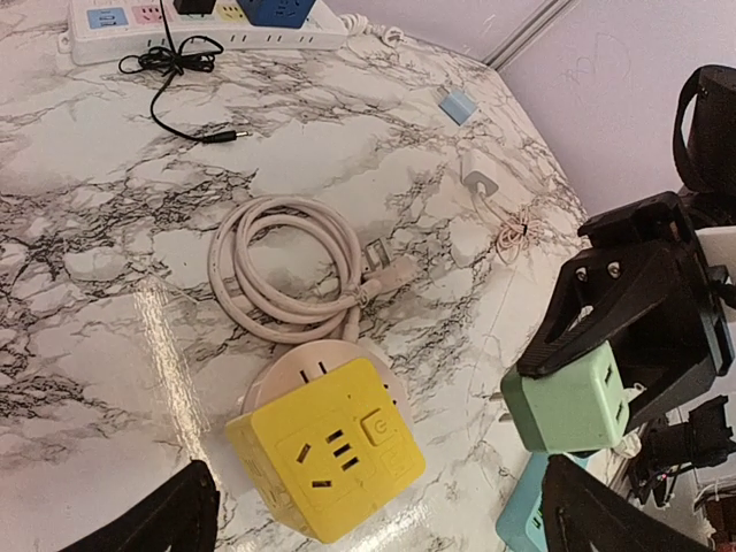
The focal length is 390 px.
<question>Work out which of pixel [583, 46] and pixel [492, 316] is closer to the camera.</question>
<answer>pixel [492, 316]</answer>
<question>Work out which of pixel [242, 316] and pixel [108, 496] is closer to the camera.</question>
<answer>pixel [108, 496]</answer>
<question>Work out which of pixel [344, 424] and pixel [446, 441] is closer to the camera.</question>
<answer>pixel [344, 424]</answer>
